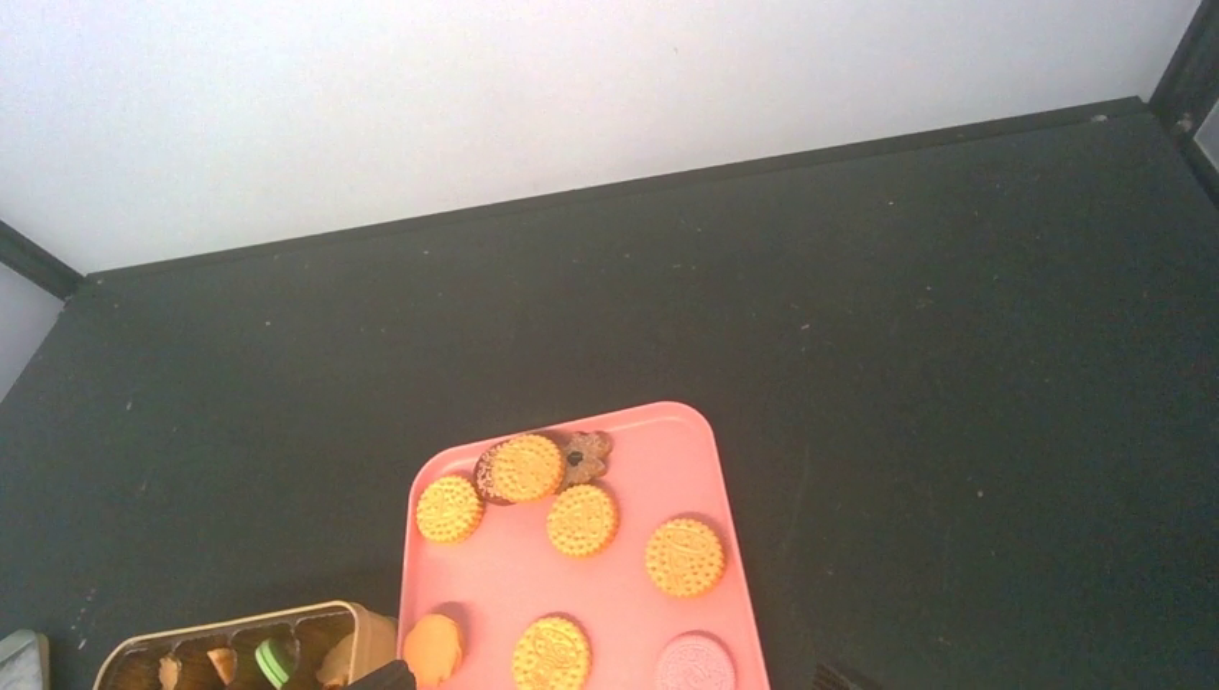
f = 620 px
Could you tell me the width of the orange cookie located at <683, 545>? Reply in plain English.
I'd put it at 0.046 meters.
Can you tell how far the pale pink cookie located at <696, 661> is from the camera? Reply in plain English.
Somewhere near 0.341 meters.
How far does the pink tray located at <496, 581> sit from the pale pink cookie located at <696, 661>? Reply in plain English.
About 0.136 meters.
